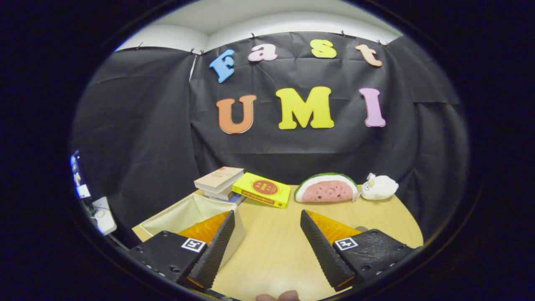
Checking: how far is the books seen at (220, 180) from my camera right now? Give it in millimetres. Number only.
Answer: 636
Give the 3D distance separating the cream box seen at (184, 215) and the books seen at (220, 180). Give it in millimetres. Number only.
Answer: 315
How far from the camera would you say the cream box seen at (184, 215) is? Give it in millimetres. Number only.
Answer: 335
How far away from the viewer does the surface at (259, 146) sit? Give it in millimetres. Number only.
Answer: 933
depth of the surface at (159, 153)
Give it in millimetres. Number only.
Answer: 764
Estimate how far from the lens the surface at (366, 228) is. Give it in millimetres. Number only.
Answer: 324
